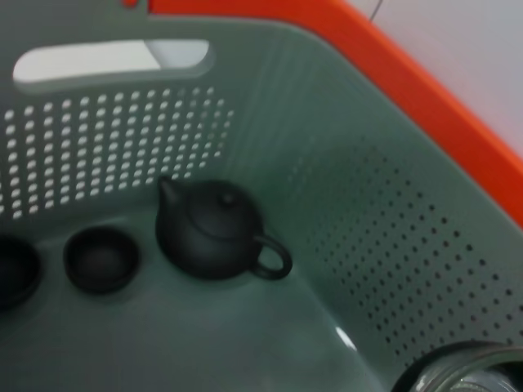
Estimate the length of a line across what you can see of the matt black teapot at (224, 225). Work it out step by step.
Physical span ≈ 7.1 cm
Edge pixels: (222, 278), (227, 182)
Apparent span = √((227 − 222)² + (278 − 182)²) = 96 px
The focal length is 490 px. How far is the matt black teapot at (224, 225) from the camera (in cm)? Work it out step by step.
Depth = focal length × physical span ÷ apparent span = 490 × 7.1 ÷ 96 = 36.2 cm
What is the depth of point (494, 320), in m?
0.274
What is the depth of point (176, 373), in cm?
32.0
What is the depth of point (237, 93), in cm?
33.9
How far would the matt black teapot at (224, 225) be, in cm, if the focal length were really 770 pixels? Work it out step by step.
Depth = focal length × physical span ÷ apparent span = 770 × 7.1 ÷ 96 = 56.9 cm
